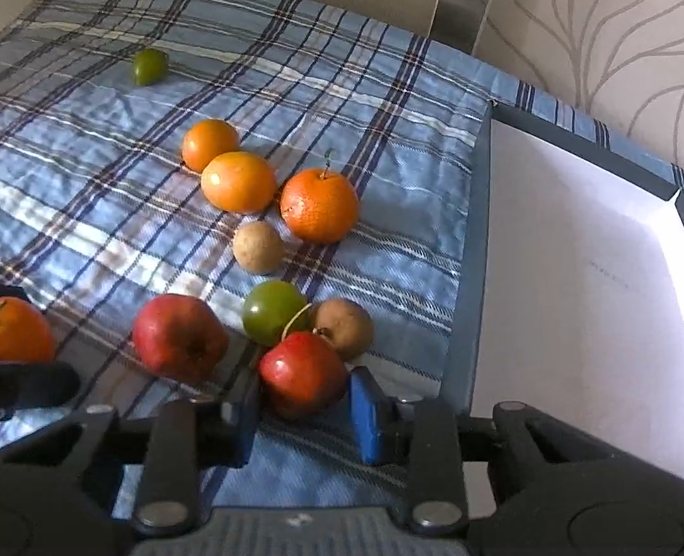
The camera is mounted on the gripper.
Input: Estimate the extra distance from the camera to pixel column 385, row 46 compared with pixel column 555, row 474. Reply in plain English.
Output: Measured from the camera, pixel column 385, row 46 sits behind pixel column 555, row 474 by 31.6 cm.
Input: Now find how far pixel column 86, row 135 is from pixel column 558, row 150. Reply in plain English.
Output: The distance from pixel column 558, row 150 to pixel column 86, row 135 is 32.2 cm.
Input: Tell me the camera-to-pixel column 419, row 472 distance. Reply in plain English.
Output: From where the picture was taken, pixel column 419, row 472 is about 6.9 cm away.
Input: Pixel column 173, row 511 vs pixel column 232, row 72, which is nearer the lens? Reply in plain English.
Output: Between pixel column 173, row 511 and pixel column 232, row 72, the one closer to the camera is pixel column 173, row 511.
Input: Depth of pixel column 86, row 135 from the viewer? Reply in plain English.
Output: In this image, the depth of pixel column 86, row 135 is roughly 25.7 cm.
